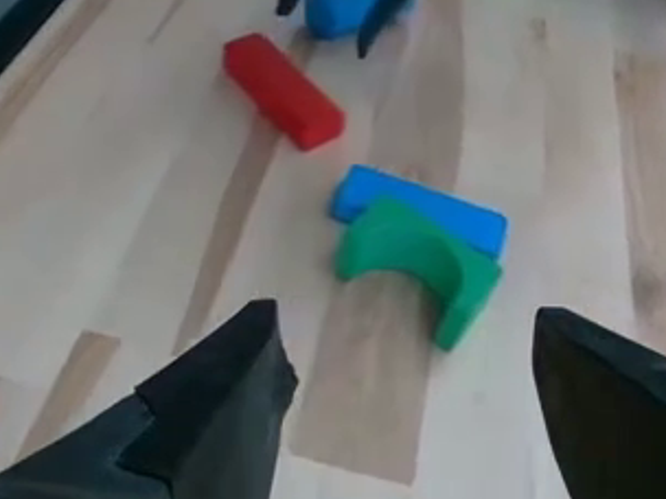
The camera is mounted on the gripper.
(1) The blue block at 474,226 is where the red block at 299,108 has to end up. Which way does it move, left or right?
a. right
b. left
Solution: a
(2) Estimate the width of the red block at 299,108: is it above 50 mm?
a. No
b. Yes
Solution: a
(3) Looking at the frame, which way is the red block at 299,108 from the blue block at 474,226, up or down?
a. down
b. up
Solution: b
